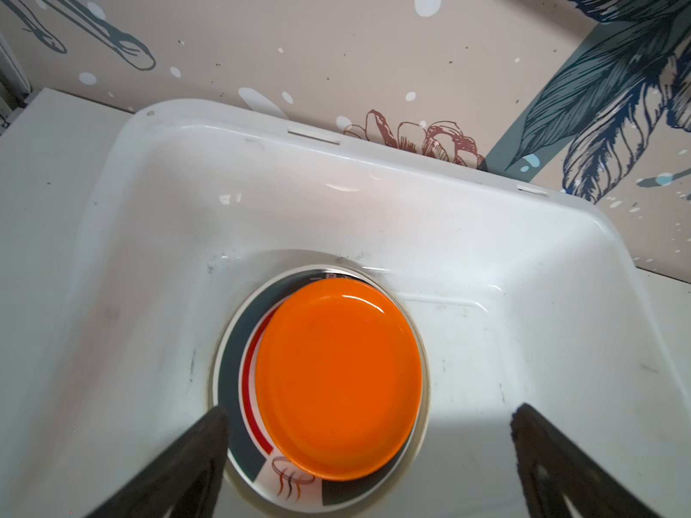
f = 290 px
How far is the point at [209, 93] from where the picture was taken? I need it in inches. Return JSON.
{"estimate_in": 13.3}

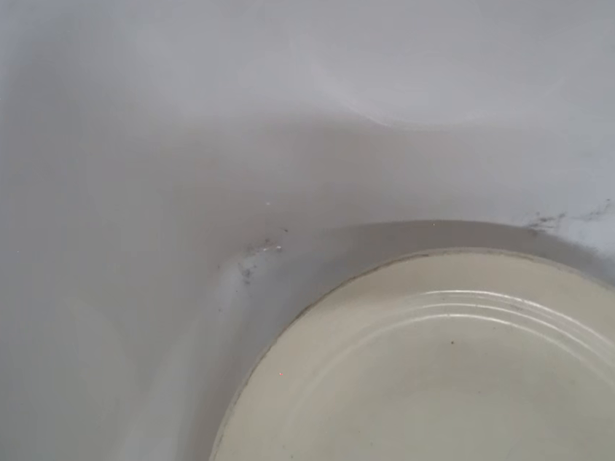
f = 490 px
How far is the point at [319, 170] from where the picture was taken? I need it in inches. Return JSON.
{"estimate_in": 7.4}

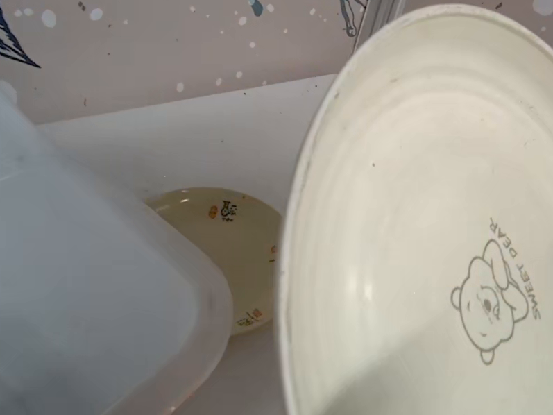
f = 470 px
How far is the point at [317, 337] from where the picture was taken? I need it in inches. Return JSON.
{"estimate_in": 5.0}

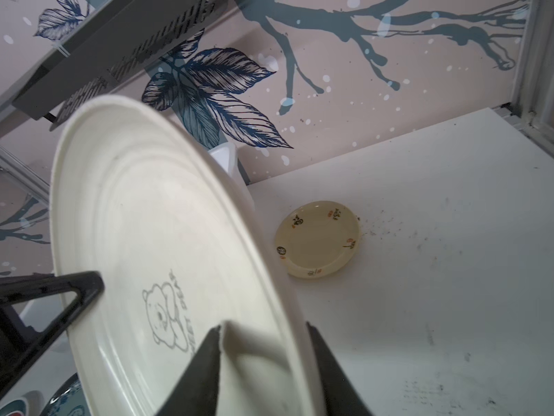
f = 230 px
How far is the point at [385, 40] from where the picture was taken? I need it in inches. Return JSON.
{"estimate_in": 16.4}

